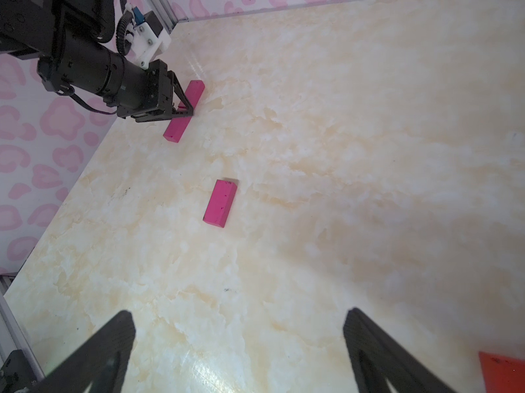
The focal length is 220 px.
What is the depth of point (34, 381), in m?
0.326
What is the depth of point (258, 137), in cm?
34.0
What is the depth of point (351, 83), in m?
0.310
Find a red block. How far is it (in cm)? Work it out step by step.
Position in the image: (216, 213)
Edge pixels: (212, 224), (227, 181)
Span in pixels = sqrt((227 - 212)^2 + (224 - 181)^2) = 46 px
True span: about 6.1 cm
Depth = focal length * true span / span in pixels = 220 * 6.1 / 46 = 29.2 cm
